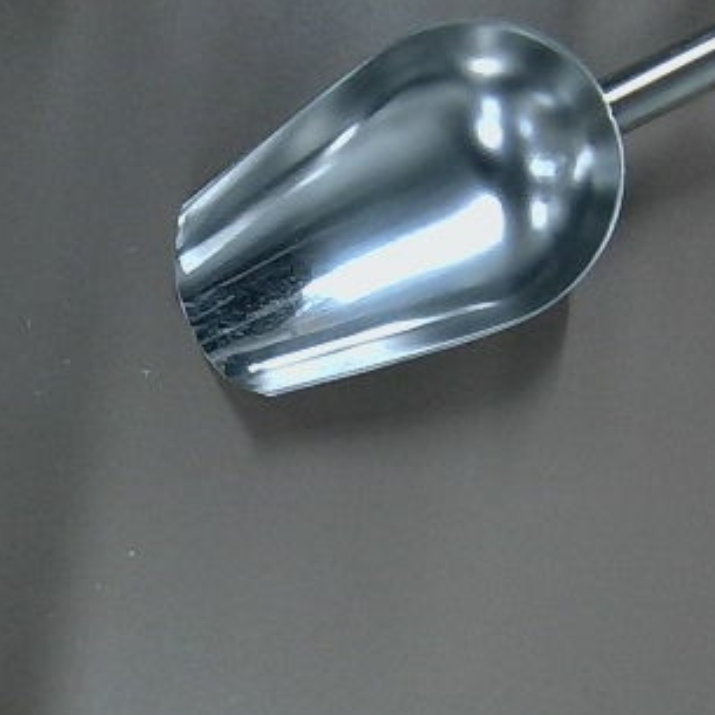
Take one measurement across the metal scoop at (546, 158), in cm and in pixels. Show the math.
Real size ~ 8.5 cm
Edges: (456, 23), (606, 248)
Size in pixels = sqrt((606 - 456)**2 + (248 - 23)**2) = 270 px
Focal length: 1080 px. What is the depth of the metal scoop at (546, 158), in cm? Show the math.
Distance = focal length * real size / size in pixels = 1080 * 8.5 / 270 = 34.0 cm
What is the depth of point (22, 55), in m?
0.37
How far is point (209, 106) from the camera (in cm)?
37.6
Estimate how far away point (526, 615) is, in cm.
37.8
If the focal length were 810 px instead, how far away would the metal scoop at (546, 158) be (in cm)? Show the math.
Distance = focal length * real size / size in pixels = 810 * 8.5 / 270 = 25.5 cm
